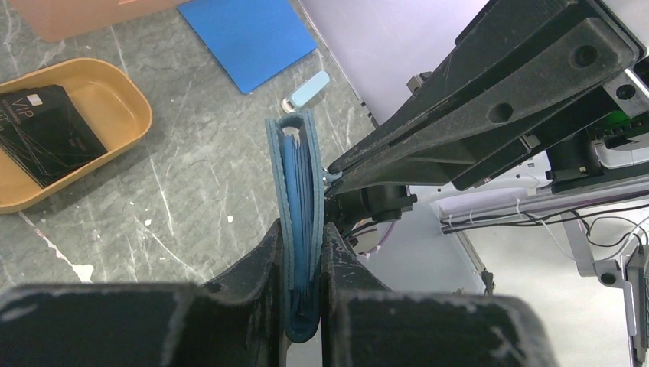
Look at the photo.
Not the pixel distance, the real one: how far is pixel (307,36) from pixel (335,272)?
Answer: Around 25.9 inches.
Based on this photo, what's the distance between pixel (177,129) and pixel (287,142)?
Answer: Around 15.5 inches.
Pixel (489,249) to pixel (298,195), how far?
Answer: Around 42.8 inches.
